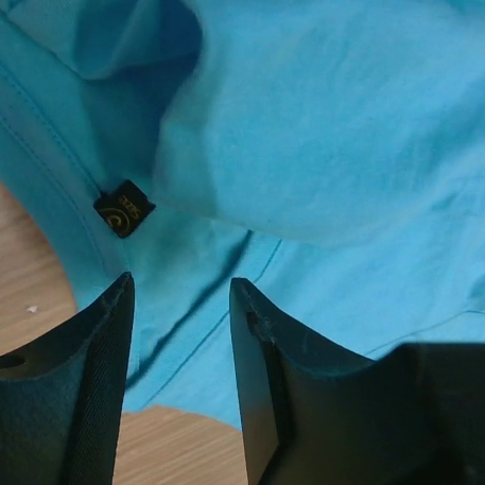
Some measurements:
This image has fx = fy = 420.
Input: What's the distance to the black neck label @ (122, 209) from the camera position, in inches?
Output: around 5 inches
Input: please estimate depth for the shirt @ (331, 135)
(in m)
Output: around 0.13 metres
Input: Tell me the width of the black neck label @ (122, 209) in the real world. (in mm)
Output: around 15 millimetres
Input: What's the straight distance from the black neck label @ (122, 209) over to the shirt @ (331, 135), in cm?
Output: around 7 centimetres
